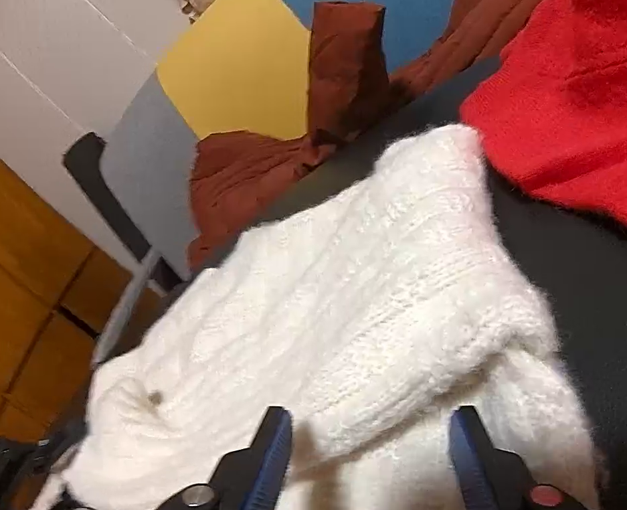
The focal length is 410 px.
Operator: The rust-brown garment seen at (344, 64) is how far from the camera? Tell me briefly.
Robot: I'd say 356 millimeters.
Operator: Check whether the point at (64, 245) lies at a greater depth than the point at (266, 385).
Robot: yes
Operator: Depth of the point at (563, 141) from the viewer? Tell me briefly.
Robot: Roughly 157 millimeters from the viewpoint.
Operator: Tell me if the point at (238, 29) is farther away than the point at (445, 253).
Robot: yes
